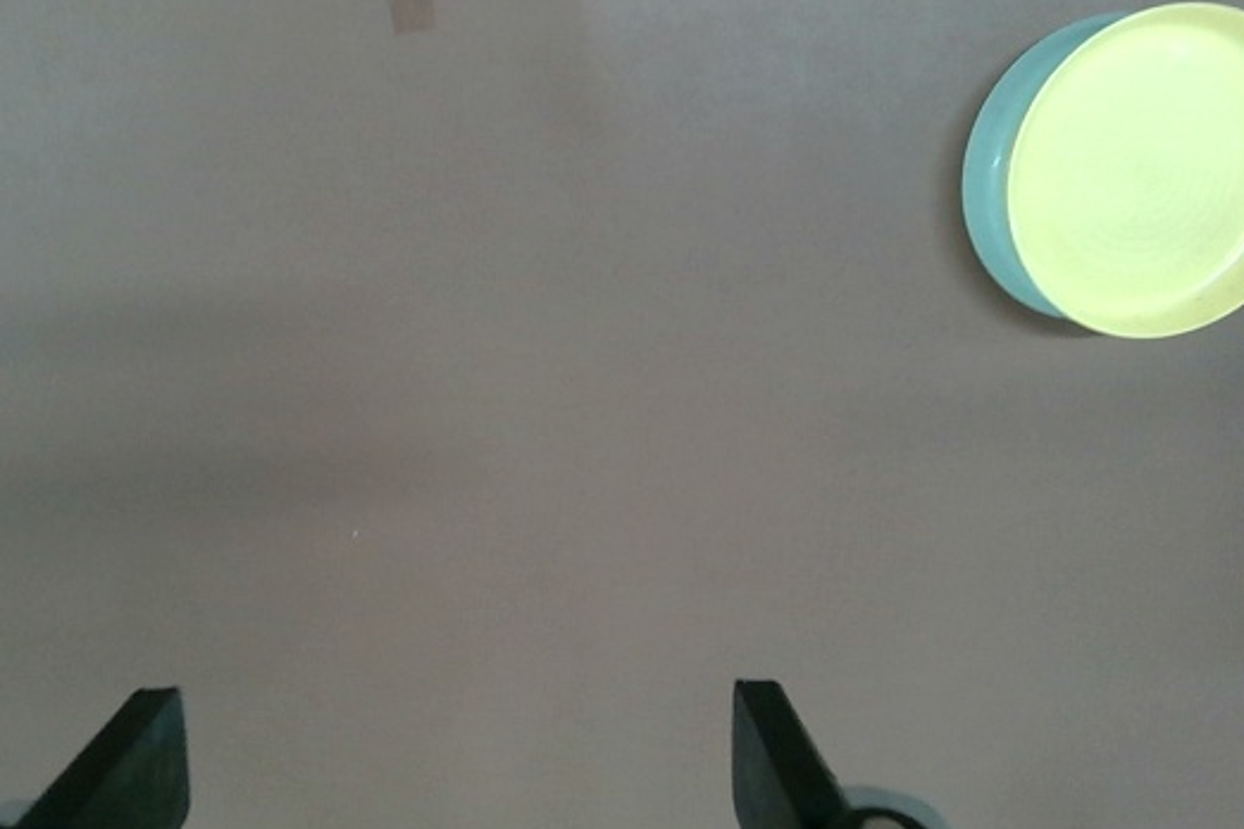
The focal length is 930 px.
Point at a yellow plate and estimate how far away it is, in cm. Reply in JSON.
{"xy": [1154, 170], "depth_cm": 53.0}
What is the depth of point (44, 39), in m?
0.507
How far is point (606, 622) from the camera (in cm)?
59.8
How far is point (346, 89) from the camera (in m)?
0.519
